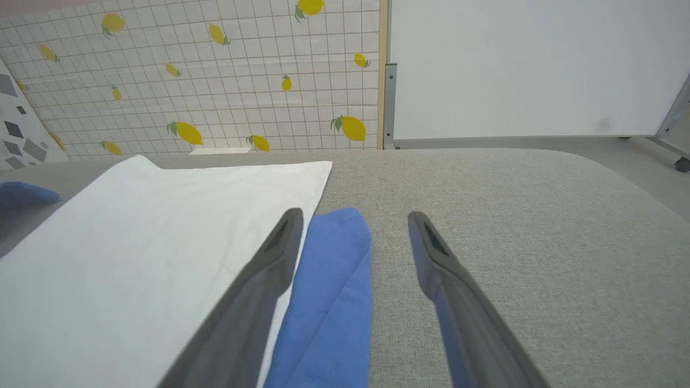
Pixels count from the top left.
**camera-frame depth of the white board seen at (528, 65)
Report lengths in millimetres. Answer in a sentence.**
By my estimate, the white board seen at (528, 65) is 926 mm from the camera.

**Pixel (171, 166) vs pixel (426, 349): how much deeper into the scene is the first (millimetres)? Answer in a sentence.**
From the camera, pixel (171, 166) is more distant than pixel (426, 349) by 233 mm.

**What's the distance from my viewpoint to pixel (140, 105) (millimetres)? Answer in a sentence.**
The distance from the camera to pixel (140, 105) is 893 mm.

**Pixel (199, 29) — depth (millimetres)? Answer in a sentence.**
The depth of pixel (199, 29) is 754 mm.

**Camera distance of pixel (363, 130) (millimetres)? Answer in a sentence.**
In camera coordinates, pixel (363, 130) has a depth of 913 mm.

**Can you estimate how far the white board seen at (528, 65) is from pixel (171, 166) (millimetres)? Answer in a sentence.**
The 3D distance between pixel (171, 166) and the white board seen at (528, 65) comes to 1135 mm.

